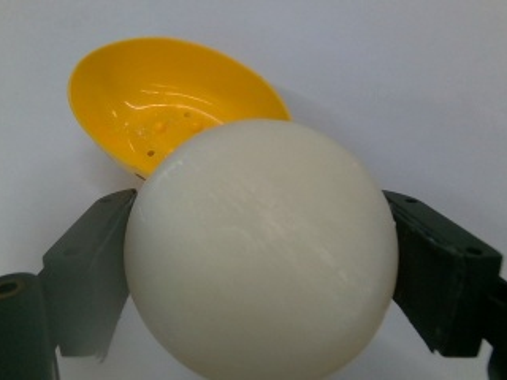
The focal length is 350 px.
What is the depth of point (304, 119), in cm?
22.1
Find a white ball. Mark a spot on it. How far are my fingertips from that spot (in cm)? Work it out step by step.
Where the fingertips would meet: pixel (251, 209), depth ≈ 11.2 cm
White ball: pixel (260, 249), depth ≈ 7.0 cm
Forward = object depth - fingertip depth = 7.0 - 11.2 = -4.2 cm
Right of the fingertips ≈ -0.1 cm
Down from the fingertips ≈ 0.6 cm
Total distance = √(forward² + right² + down²) = √((-4.2)² + (-0.1)² + 0.6²) = 4.2 cm
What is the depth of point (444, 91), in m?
0.215
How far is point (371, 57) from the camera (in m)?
0.233
